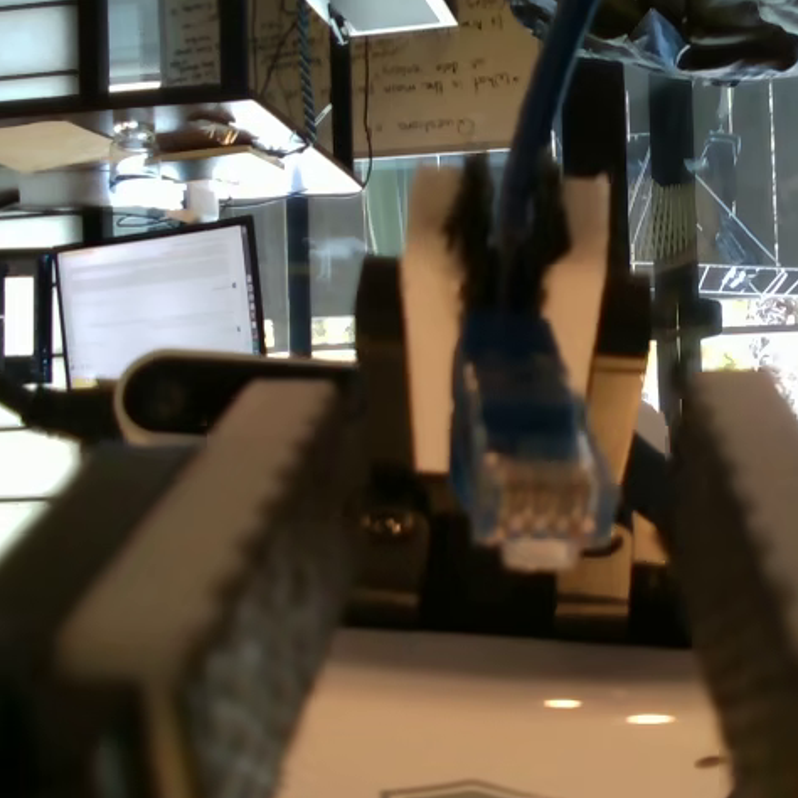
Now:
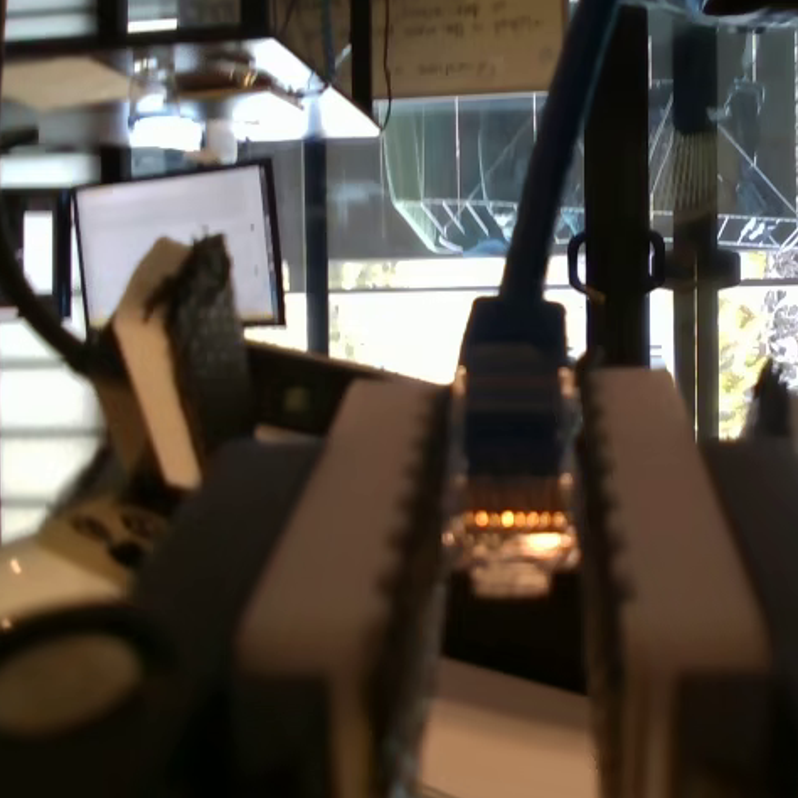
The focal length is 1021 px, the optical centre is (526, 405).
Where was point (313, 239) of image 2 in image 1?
[296, 296]
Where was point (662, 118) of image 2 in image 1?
[640, 171]
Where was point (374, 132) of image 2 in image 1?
[355, 188]
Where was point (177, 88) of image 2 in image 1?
[158, 149]
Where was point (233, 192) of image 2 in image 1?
[214, 251]
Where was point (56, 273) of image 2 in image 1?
[37, 336]
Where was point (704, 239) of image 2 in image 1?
[686, 288]
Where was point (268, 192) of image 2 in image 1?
[250, 251]
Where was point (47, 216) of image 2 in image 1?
[29, 278]
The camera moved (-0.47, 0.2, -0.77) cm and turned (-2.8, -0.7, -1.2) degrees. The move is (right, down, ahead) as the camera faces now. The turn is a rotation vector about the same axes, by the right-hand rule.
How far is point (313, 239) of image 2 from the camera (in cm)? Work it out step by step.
Same point in image 1: (296, 296)
Lens distortion: small
With the camera's turn undone = (296, 296) rotated by (2.8, 0.7, 1.2) degrees = (310, 241)
Parallax in x = 310 − 313 = -3 px, too small to triangulate
Estimated depth ≈ 258.8 cm
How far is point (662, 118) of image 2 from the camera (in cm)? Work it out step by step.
Same point in image 1: (640, 171)
Lens distortion: small
With the camera's turn undone = (640, 171) rotated by (2.8, 0.7, 1.2) degrees = (660, 120)
Parallax in x = 660 − 662 = -2 px, too small to triangulate
Estimated depth ≈ 257.0 cm
